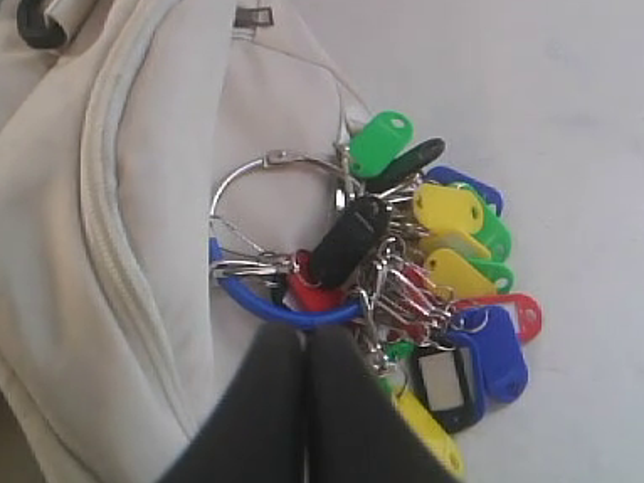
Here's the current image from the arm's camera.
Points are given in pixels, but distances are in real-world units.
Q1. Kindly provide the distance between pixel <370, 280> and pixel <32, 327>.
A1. 164 millimetres.

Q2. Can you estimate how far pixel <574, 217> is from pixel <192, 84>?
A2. 242 millimetres.

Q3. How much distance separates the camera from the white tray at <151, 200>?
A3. White tray not found.

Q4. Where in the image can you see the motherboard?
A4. Not visible.

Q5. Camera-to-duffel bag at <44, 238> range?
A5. 243 millimetres.

